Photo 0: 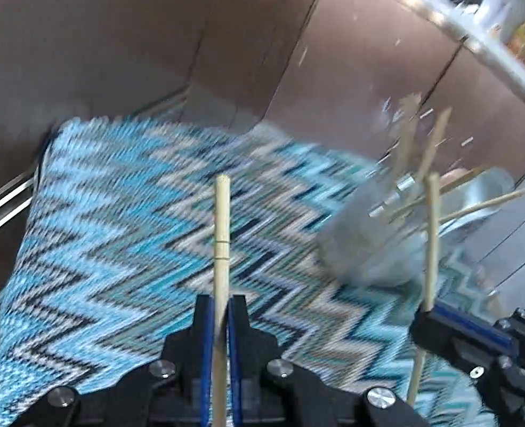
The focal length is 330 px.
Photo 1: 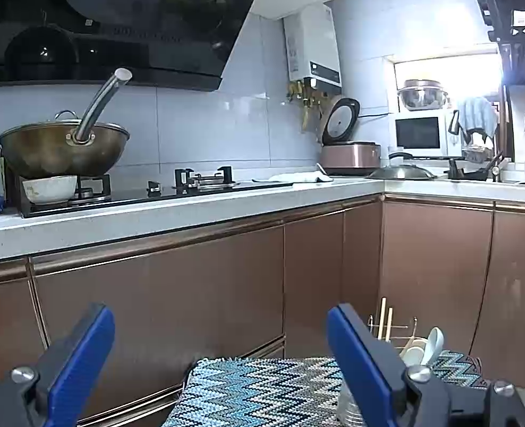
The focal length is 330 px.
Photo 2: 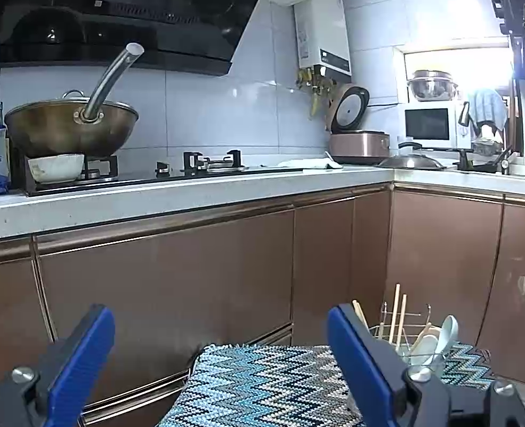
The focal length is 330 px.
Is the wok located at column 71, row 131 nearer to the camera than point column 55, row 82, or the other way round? That's the wok located at column 71, row 131.
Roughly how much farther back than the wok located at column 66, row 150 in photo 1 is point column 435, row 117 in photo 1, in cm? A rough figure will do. About 90 cm further away.
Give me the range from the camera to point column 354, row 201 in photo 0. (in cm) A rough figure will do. That's 29 cm.
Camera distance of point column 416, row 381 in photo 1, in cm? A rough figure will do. Its depth is about 8 cm.
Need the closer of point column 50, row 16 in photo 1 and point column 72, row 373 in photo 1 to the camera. It looks like point column 72, row 373 in photo 1 is nearer.
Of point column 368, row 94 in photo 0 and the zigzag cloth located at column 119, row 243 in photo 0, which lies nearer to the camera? the zigzag cloth located at column 119, row 243 in photo 0
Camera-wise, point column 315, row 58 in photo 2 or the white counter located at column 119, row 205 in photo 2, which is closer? That would be the white counter located at column 119, row 205 in photo 2.
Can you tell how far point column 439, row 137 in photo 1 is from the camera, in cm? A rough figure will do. Its depth is about 146 cm.
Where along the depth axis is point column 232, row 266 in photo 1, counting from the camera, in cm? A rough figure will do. About 69 cm from the camera.
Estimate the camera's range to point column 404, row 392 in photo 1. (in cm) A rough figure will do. About 8 cm from the camera.
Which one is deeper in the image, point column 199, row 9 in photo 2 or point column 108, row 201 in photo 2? Probably point column 199, row 9 in photo 2.
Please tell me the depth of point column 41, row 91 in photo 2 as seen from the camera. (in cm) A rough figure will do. Maybe 79 cm.
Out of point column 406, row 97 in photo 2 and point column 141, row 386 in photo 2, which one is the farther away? Point column 406, row 97 in photo 2 is farther.
